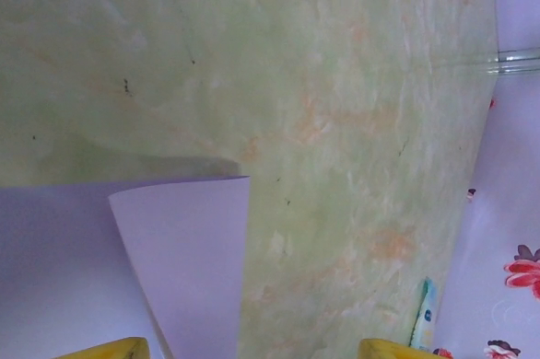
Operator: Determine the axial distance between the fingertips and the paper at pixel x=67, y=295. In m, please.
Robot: 0.016 m.
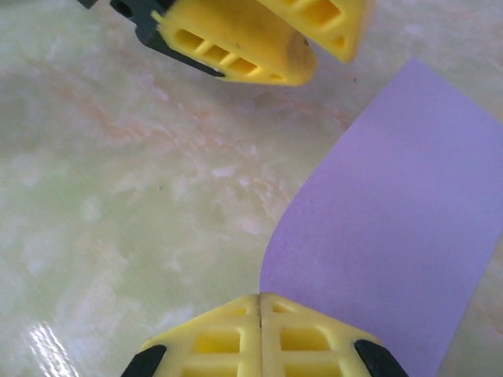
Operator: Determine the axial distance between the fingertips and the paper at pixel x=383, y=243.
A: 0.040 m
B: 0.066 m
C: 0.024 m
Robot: B
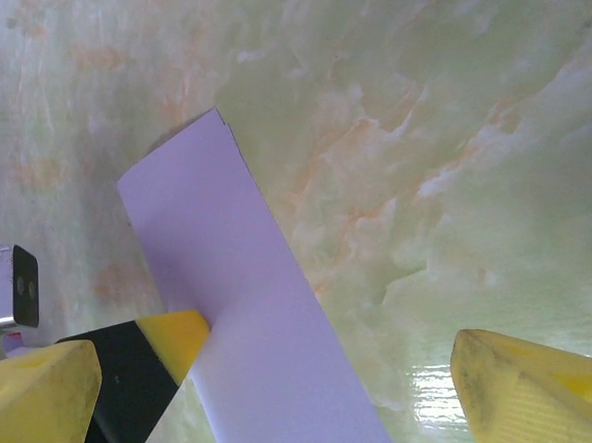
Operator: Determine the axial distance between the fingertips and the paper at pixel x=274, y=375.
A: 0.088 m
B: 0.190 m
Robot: A
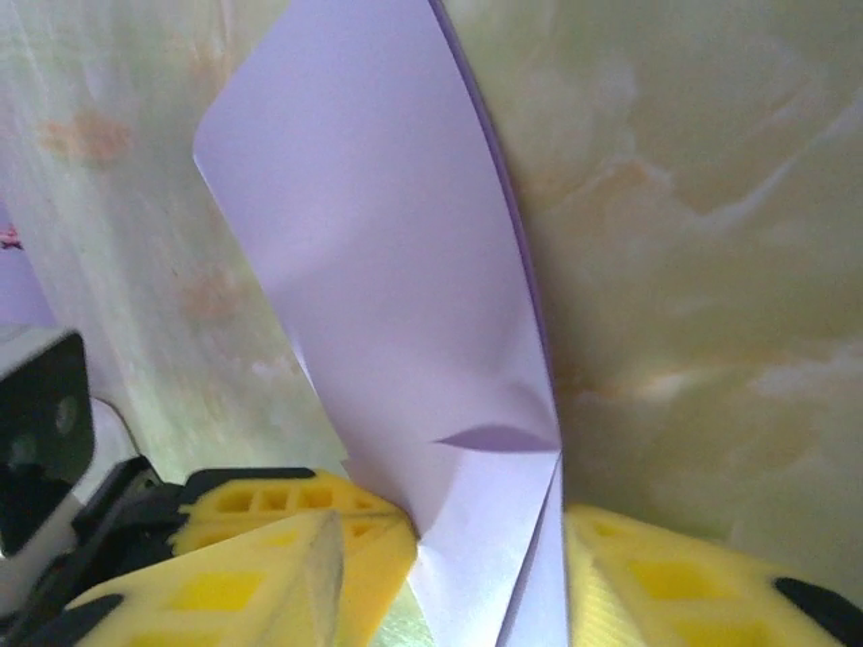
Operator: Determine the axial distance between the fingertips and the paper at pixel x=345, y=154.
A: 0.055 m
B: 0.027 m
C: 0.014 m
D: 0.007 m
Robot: A
